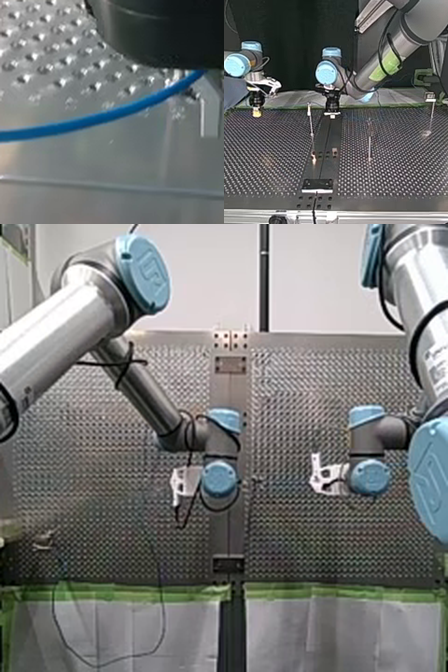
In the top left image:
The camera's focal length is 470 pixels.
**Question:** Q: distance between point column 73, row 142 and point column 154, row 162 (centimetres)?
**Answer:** Approximately 4.3 cm.

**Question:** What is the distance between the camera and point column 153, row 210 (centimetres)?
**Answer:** Approximately 22.2 cm.

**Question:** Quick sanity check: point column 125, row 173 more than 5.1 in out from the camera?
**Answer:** Yes.

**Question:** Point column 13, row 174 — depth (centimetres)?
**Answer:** Approximately 23.6 cm.

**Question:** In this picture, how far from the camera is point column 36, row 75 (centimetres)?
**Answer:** Approximately 28.5 cm.

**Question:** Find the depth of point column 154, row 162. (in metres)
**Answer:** Approximately 0.242 m.

